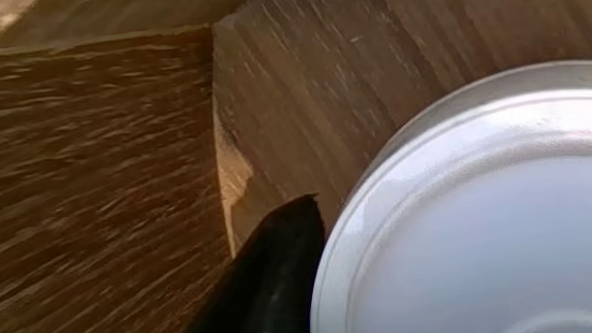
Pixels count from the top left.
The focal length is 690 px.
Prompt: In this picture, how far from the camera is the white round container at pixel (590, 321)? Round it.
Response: Maybe 7 centimetres.

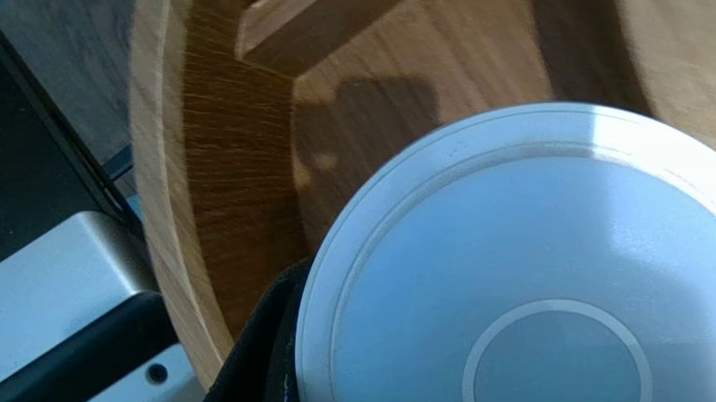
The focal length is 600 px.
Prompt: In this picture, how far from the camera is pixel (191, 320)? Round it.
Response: Maybe 21 centimetres.

